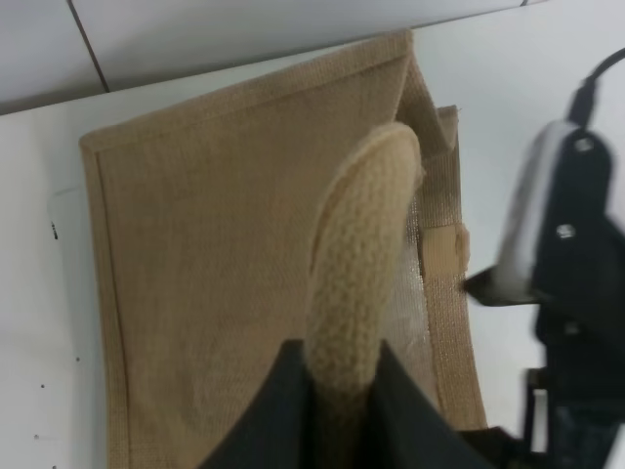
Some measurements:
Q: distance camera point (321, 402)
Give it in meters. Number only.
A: 0.097
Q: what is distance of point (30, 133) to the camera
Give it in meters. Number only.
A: 0.424
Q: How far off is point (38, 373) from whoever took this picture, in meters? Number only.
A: 0.388
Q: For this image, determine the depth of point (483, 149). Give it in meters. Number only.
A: 0.458
